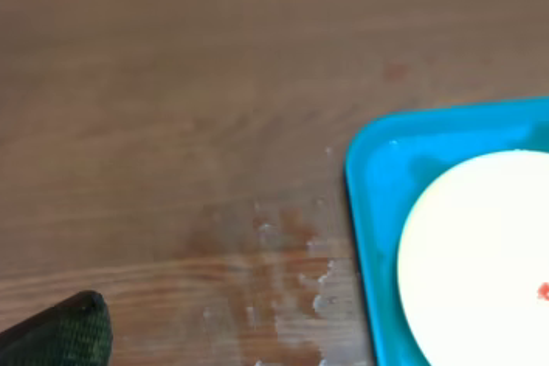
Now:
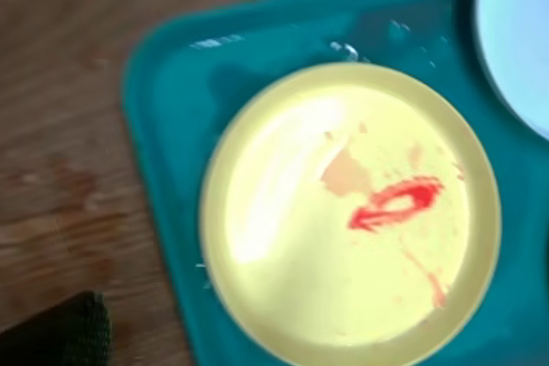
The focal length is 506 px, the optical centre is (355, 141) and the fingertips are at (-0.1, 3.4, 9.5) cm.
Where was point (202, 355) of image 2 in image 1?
out of view
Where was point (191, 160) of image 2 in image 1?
[390, 223]
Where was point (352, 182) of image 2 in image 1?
[537, 257]
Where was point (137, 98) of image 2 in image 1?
[354, 171]
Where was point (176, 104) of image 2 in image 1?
[382, 179]
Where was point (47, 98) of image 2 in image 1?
[290, 169]
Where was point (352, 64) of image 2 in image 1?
[533, 152]
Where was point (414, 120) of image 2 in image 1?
out of view
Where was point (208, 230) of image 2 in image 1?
[401, 278]
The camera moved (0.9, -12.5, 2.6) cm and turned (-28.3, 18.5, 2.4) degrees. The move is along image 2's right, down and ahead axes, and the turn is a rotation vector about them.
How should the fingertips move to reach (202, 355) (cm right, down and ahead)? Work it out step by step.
In image 1: out of view, so can't triangulate
Estimated depth ≈ 27.7 cm
Right of the camera ≈ -8.5 cm
Down from the camera ≈ 11.9 cm
From the fingertips = (right, down, depth) − fingertips = (-8.5, 11.9, 27.7) − (-0.1, 3.4, 9.5) = (-8.4, 8.5, 18.2) cm
Between the fingers? no
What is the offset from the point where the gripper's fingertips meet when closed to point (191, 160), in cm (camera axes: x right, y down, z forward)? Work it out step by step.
In image 1: (390, 223)
Lens distortion: small
With the camera's turn undone = (390, 223) rotated by (28.3, -18.5, -2.4) degrees = (216, -36)
Disparity in y = -36 − 160 = -196 px
Pixels from centre = -36 − 141 = -177 px
Depth = (focal length × move down − pixels from centre × move ahead) / disparity = (506 × (-12.5) − (-177) × 2.6) / (-196) = (-6325 − (-460.2)) / (-196) = -5864.8 / (-196) = 29.9 cm
Right of the camera = (x − centre x) × depth / focal length = (191 − 355) × 29.9 / 506 = -9.7 cm
Down from the camera = (y − centre y) × depth / focal length = (160 − 141) × 29.9 / 506 = 1.1 cm
From the fingertips = (right, down, depth) − fingertips = (-9.7, 1.1, 29.9) − (-0.1, 3.4, 9.5) = (-9.6, -2.3, 20.4) cm
Between the fingers? no
